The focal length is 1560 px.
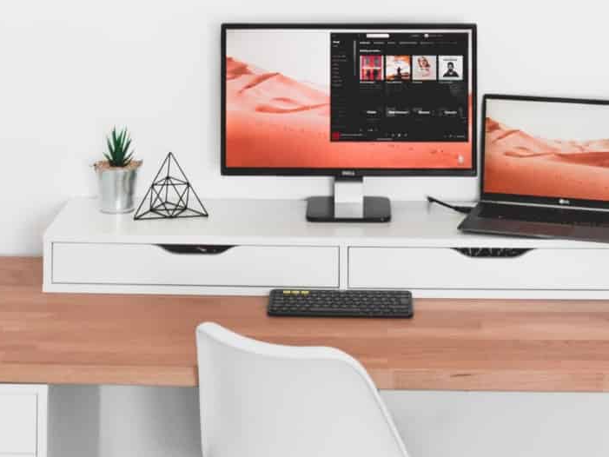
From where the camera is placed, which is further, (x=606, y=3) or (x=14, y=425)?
(x=606, y=3)

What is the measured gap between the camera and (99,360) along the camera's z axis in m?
2.49

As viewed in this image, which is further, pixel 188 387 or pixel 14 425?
pixel 188 387

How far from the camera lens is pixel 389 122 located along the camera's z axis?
3.07 m

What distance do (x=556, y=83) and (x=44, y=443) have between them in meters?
1.29

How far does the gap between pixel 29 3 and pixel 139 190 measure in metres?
0.44

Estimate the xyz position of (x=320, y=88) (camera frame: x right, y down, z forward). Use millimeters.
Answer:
(31, -276, 3066)

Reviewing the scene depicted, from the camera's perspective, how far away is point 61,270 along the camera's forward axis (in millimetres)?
2905

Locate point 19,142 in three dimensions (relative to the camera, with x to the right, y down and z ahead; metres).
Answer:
(-0.59, -0.18, 3.22)

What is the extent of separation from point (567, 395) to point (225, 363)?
1.16 metres

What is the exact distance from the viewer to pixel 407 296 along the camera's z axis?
9.15 ft

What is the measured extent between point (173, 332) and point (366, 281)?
1.40ft

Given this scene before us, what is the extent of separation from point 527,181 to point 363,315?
1.78 feet

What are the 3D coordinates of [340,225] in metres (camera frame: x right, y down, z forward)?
(0.07, -0.01, 3.00)

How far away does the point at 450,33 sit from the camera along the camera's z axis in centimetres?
304

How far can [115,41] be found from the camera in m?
3.18

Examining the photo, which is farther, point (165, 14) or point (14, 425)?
point (165, 14)

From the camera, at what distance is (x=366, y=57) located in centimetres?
305

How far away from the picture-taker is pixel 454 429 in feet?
10.7

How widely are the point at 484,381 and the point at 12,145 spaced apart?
126 centimetres

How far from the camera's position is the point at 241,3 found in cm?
315
